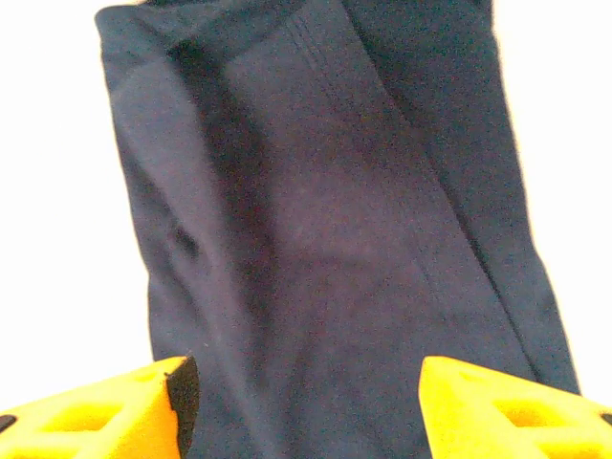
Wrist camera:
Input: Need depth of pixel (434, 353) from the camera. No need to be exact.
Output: 6 inches
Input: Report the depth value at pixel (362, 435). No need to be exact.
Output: 7 inches
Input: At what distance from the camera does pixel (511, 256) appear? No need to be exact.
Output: 6 inches
